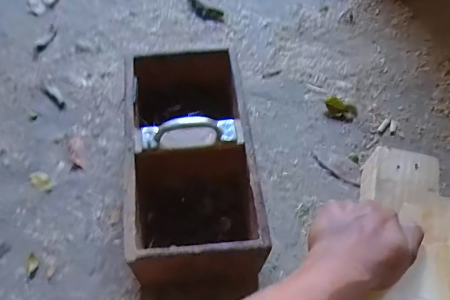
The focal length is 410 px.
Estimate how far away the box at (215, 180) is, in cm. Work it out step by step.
Edges: (178, 50), (200, 279)
Actual span ~ 33.4 cm
Apparent span = sqrt((200 - 178)**2 + (279 - 50)**2) = 230 px
Depth = focal length * actual span / apparent span = 410 * 33.4 / 230 = 59.5 cm
